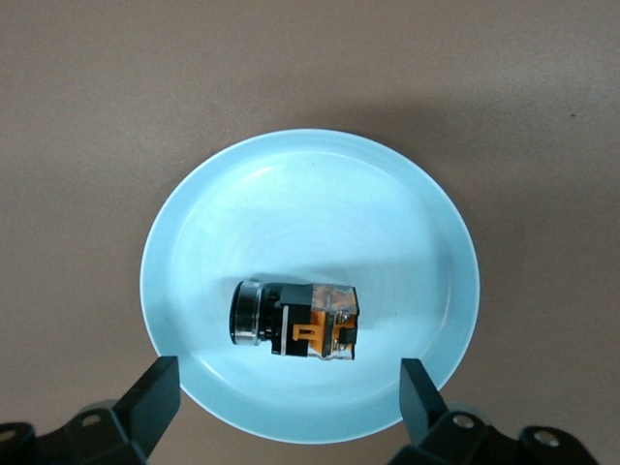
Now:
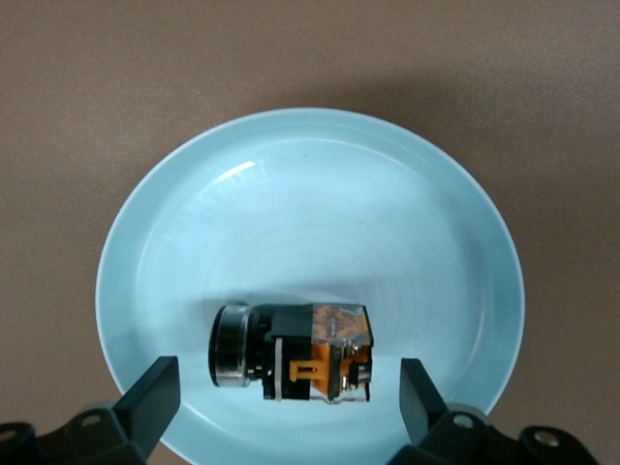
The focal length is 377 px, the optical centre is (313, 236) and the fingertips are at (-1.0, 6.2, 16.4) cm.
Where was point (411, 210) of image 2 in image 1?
[394, 212]
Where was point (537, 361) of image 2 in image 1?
[492, 341]
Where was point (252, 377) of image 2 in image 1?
[263, 337]
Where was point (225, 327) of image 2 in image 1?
[243, 297]
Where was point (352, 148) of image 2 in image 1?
[350, 161]
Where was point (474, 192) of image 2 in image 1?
[443, 201]
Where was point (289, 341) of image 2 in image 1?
[294, 308]
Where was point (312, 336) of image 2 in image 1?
[311, 306]
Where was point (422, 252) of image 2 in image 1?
[402, 246]
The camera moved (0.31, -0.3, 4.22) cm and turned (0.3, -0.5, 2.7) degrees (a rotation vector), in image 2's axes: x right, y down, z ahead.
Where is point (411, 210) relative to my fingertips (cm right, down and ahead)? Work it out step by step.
In image 1: (394, 212)
Lens distortion: small
With the camera's turn undone = (394, 212) rotated by (-0.3, 0.5, -2.7) degrees = (396, 210)
Shift in x = 396 − 411 = -15 px
Pixels from centre = 396 − 313 = 83 px
Depth = (focal length × move right − pixels from centre × move ahead) ÷ shift = (377 × 0.31 − 83 × 4.22) ÷ (-15) = (116.87 − 350.26) ÷ (-15) = -233.39 ÷ (-15) = 15.6 cm
Right of the camera = (x − centre x) × depth ÷ focal length = (411 − 313) × 15.6 ÷ 377 = 4.1 cm
Down from the camera = (y − centre y) × depth ÷ focal length = (210 − 236) × 15.6 ÷ 377 = -1.1 cm
Offset = (right, down, depth) − fingertips = (4.1, -1.1, 15.6) − (-1.0, 6.2, 16.4) = (5.1, -7.3, -0.8) cm
Between the fingers? no
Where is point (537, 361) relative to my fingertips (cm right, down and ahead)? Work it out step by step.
In image 1: (492, 341)
Lens distortion: small
With the camera's turn undone = (492, 341) rotated by (-0.3, 0.5, -2.7) degrees = (501, 335)
Shift in x = 501 − 537 = -36 px
Pixels from centre = 501 − 313 = 188 px
Depth = (focal length × move right − pixels from centre × move ahead) ÷ shift = (377 × 0.31 − 188 × 4.22) ÷ (-36) = (116.87 − 793.36) ÷ (-36) = -676.49 ÷ (-36) = 18.8 cm
Right of the camera = (x − centre x) × depth ÷ focal length = (537 − 313) × 18.8 ÷ 377 = 11.2 cm
Down from the camera = (y − centre y) × depth ÷ focal length = (361 − 236) × 18.8 ÷ 377 = 6.2 cm
Offset = (right, down, depth) − fingertips = (11.2, 6.2, 18.8) − (-1.0, 6.2, 16.4) = (12.2, 0.0, 2.4) cm
Between the fingers? no
